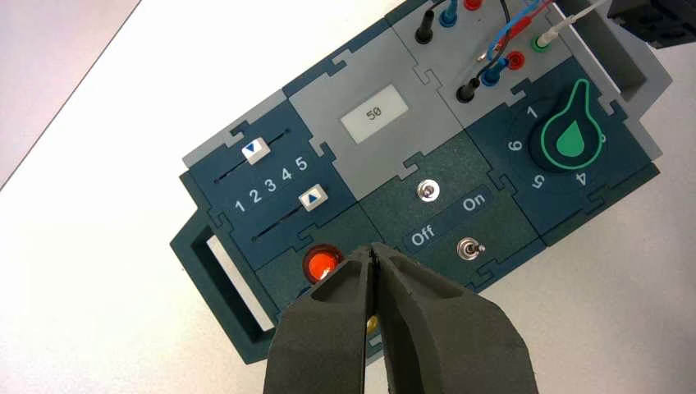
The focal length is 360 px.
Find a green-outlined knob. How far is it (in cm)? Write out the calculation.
Location: (566, 143)
Endpoints: (552, 114), (599, 153)
Size in pixels = sqrt((599 - 552)^2 + (153 - 114)^2) = 61 px
True size ≈ 4.3 cm
Depth = focal length * true size / size in pixels = 360 * 4.3 / 61 = 25.4 cm
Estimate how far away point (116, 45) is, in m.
0.385
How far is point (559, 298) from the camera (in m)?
0.364
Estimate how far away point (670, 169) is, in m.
0.355
